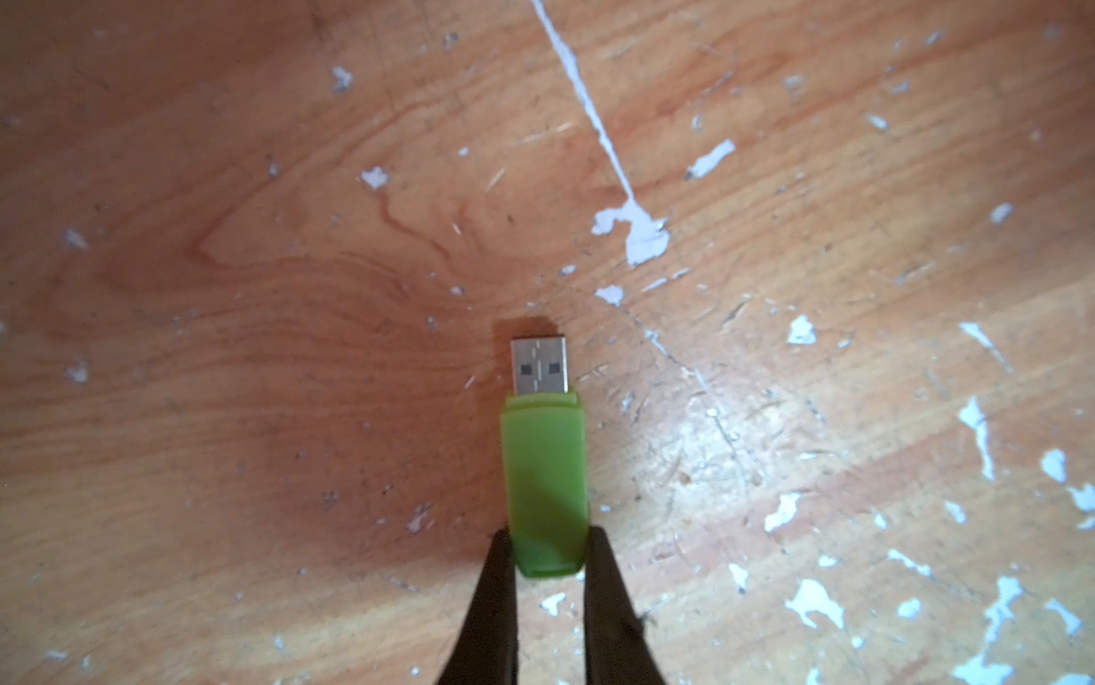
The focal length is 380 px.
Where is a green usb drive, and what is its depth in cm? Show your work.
Location: (546, 470)
Endpoints: (538, 338), (550, 576)
Span in the image = √((550 − 538)² + (576 − 338)²) = 238 px
Actual span ≈ 5.3 cm
Depth = focal length × actual span / span in the image = 380 × 5.3 / 238 = 8.5 cm
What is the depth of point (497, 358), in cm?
8.6
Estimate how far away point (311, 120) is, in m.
0.074
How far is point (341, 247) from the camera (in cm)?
7.9
